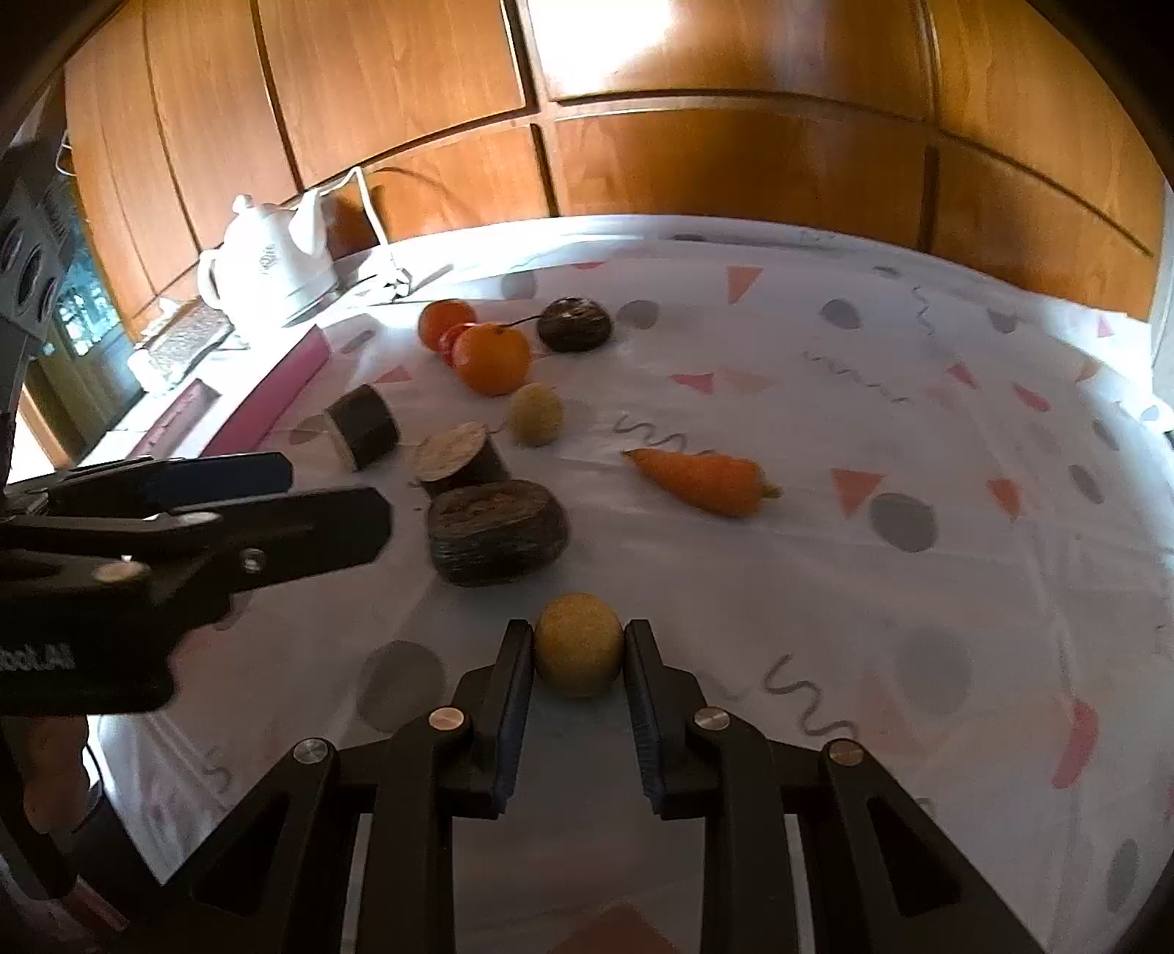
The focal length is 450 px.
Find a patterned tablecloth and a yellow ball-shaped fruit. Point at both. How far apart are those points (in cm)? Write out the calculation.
Patterned tablecloth: pixel (918, 412), depth ≈ 17.8 cm
Yellow ball-shaped fruit: pixel (578, 644), depth ≈ 10.6 cm
Gap in the image plane ≈ 19.2 cm
Depth gap = 17.8 - 10.6 = 7.2 cm
Straight-line distance = sqrt(gap in the image plane^2 + depth gap^2) = sqrt(19.2^2 + 7.2^2) = 20.5 cm
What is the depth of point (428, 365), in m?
0.262
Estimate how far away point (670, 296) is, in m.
0.269
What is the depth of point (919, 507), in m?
0.140
